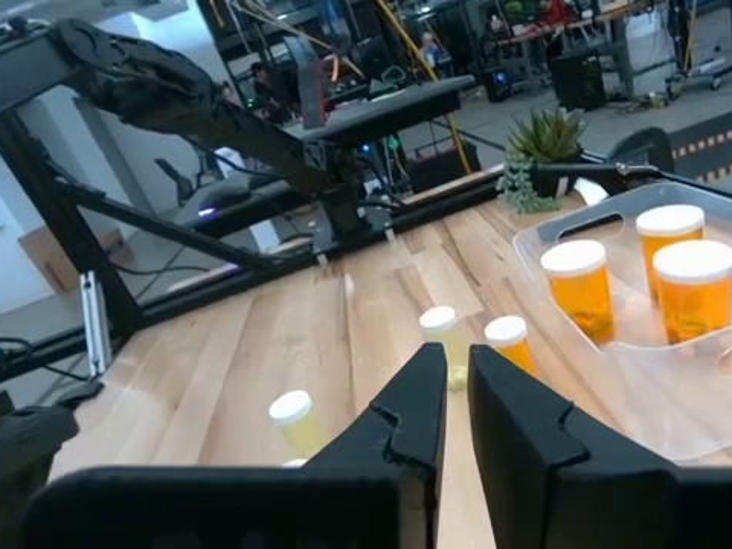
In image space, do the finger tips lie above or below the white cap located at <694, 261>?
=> The finger tips appear below the white cap located at <694, 261> in the shot.
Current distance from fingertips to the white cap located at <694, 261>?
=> 0.254m, roughly.
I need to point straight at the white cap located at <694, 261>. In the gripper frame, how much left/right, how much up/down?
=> It's 0.162m right and 0.042m down in the gripper's frame.
